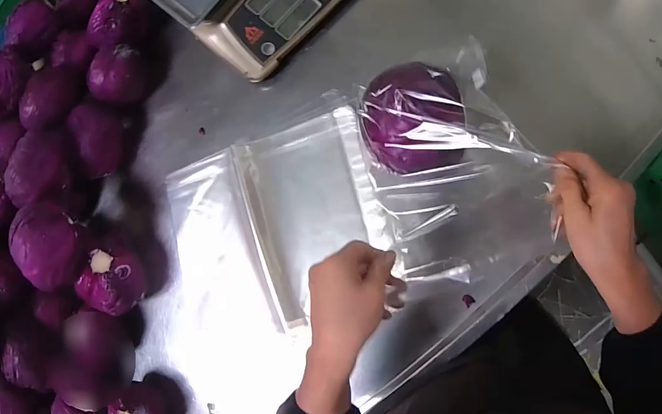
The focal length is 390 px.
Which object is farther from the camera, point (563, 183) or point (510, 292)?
point (510, 292)

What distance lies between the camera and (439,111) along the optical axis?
378 mm

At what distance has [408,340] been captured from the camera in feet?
1.660

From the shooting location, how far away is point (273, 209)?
1.772 ft

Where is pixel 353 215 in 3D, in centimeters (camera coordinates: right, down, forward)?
(2.9, 1.1, 52.4)

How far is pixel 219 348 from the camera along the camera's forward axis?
0.591 metres

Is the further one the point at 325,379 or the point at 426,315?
the point at 426,315

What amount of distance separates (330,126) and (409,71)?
0.574 ft

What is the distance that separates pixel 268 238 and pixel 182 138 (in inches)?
9.41

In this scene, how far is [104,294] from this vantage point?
52.6cm

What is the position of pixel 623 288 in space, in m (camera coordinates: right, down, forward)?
(0.247, 0.070, 0.261)

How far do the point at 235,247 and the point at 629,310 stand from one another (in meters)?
0.503

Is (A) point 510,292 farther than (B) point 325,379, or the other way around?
(A) point 510,292

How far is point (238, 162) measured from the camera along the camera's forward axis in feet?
1.794

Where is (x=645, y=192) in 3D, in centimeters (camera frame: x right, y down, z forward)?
(48.4, -2.8, 46.8)

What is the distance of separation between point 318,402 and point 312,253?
0.244 meters

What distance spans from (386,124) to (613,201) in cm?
23.5

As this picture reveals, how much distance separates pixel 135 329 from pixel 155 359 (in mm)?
68

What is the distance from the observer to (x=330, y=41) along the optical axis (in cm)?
56.3

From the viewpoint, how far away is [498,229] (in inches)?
21.00

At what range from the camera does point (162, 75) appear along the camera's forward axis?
2.088 ft
